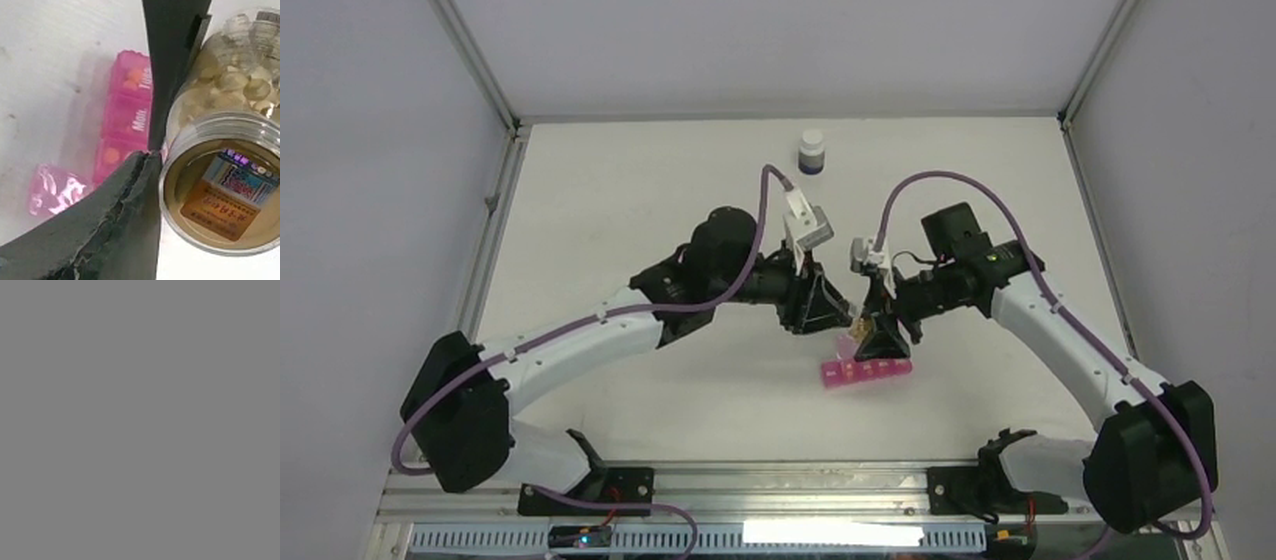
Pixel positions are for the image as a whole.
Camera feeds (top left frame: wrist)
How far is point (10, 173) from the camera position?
12.93 inches

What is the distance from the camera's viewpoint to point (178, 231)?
5.96 inches

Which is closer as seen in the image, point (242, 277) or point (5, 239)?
point (5, 239)

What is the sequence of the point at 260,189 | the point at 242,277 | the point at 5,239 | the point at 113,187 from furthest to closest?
the point at 242,277 → the point at 5,239 → the point at 260,189 → the point at 113,187

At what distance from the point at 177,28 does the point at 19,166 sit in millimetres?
198

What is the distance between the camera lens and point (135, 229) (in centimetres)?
10.9

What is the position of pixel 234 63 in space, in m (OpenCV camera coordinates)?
(0.030, -0.024, 0.168)

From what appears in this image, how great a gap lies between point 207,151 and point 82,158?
0.212m

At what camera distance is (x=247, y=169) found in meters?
0.137

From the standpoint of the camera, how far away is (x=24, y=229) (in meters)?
0.323

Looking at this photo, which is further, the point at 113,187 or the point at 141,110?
the point at 141,110

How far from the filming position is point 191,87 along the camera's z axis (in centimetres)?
16.9

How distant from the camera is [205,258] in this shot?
0.351 meters

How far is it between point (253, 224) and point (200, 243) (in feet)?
0.054

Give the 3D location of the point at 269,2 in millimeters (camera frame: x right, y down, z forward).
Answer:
(103, -110, 416)

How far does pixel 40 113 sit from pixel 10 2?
0.075 meters

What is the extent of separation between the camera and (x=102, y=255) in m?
0.086
